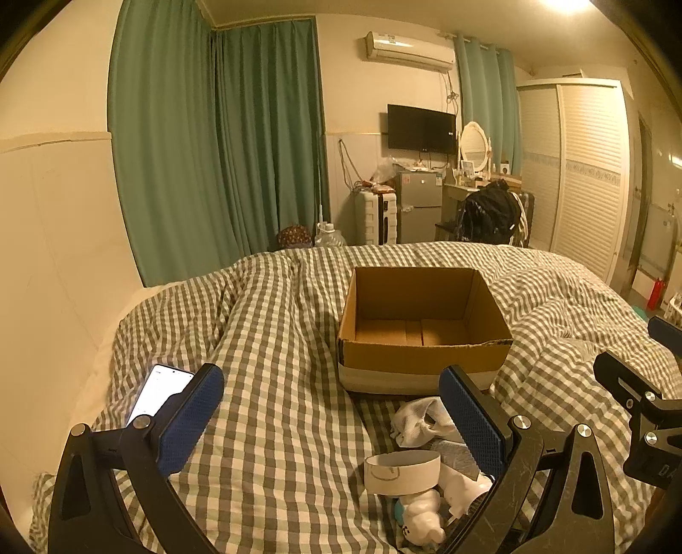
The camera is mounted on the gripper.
Tell me: the dark jacket located at (490, 213) or the fridge located at (416, 207), which is nearer the camera?
Closer: the dark jacket
Report the depth value at the lit phone located at (160, 392).
28.7 cm from the camera.
what is distance of the spot at pixel (508, 354) to the camera
The spot at pixel (508, 354) sits about 33.1 cm away.
